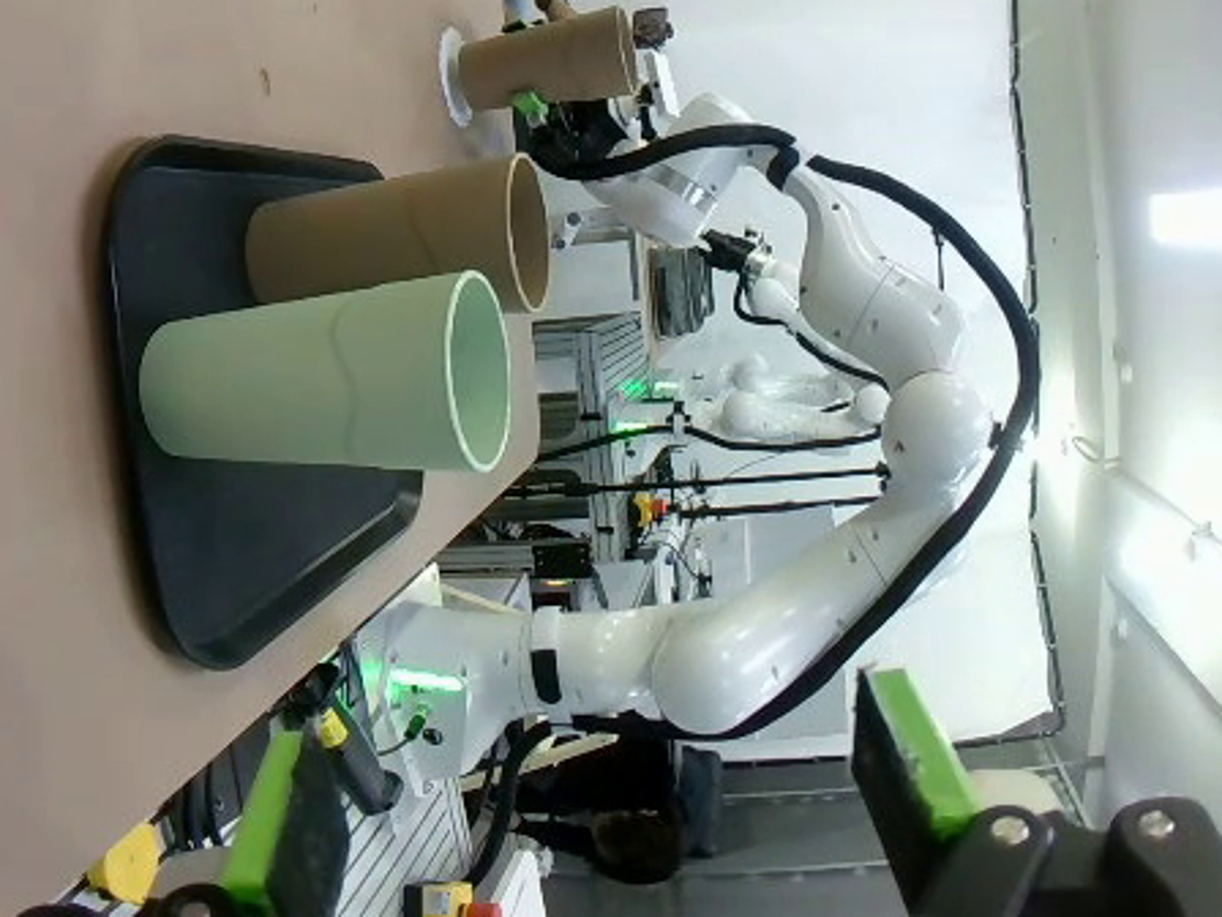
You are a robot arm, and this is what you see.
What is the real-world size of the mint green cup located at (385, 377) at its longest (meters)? 0.175
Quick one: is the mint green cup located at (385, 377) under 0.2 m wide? Yes
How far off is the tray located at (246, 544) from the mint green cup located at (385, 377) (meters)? 0.191
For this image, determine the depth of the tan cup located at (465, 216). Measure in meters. 0.494
